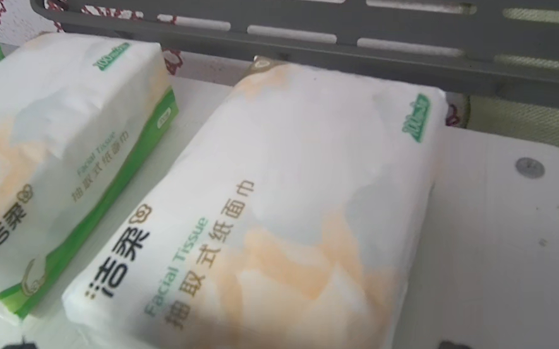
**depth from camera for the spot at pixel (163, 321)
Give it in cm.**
11.3

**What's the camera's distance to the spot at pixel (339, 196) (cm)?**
13.6

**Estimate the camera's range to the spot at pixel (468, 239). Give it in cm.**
19.7

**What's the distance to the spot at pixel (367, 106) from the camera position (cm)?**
16.6

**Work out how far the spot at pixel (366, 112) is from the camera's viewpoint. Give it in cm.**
16.3

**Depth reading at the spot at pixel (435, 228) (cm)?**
20.2

